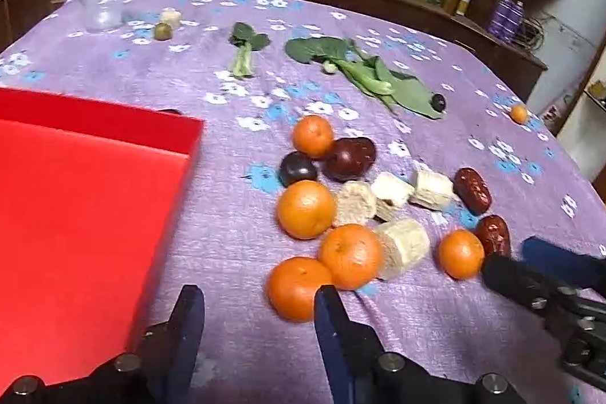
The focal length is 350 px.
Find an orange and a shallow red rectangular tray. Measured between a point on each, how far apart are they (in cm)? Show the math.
Orange: at (351, 250), depth ≈ 18.2 cm
Shallow red rectangular tray: at (1, 247), depth ≈ 17.1 cm
Gap across the image ≈ 20.6 cm
Depth gap = 18.2 - 17.1 = 1.1 cm
Distance = √(gap across the image² + depth gap²) = √(20.6² + 1.1²) = 20.6 cm
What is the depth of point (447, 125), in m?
0.38
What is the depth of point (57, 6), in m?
1.06
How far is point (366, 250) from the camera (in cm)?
18.2
